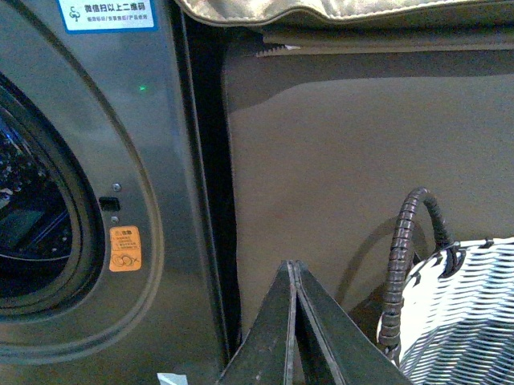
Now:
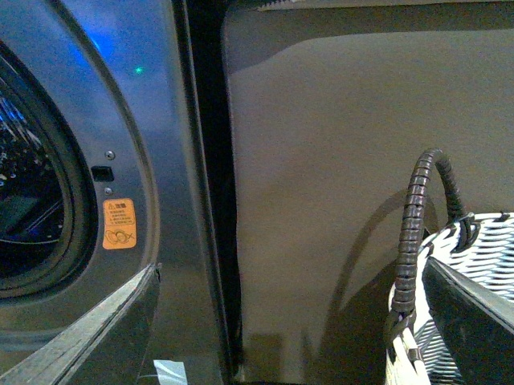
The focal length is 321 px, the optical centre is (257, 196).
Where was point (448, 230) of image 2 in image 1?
[435, 259]
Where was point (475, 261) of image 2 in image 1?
[463, 283]
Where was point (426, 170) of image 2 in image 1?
[411, 213]
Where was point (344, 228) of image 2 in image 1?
[339, 252]
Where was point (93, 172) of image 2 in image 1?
[101, 203]
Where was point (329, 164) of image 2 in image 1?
[324, 195]
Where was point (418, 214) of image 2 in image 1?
[403, 256]
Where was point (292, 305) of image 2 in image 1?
hidden
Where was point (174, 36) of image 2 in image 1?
[178, 82]
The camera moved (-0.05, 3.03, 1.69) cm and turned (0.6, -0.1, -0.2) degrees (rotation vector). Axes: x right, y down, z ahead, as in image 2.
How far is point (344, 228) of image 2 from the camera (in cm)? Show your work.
Match in image 1: (339, 252)
Lens distortion: small
Corrected for the turn = (339, 252) rotated by (-0.6, 0.1, 0.2) degrees = (340, 256)
Shift in y = 256 - 228 = 28 px
Pixels from centre = 256 - 196 = 60 px
Depth = (focal length * move down - pixels from centre * move ahead) / shift = (321 * 3.03 - 60 * 1.69) / 28 = (972.63 - 101.4) / 28 = 871.23 / 28 = 31.1 cm
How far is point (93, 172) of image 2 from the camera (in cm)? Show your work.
Match in image 1: (101, 203)
Lens distortion: small
Corrected for the turn = (101, 203) rotated by (-0.6, 0.1, 0.2) degrees = (102, 206)
Shift in y = 206 - 172 = 34 px
Pixels from centre = 206 - 196 = 10 px
Depth = (focal length * move down - pixels from centre * move ahead) / shift = (321 * 3.03 - 10 * 1.69) / 34 = (972.63 - 16.9) / 34 = 955.73 / 34 = 28.1 cm
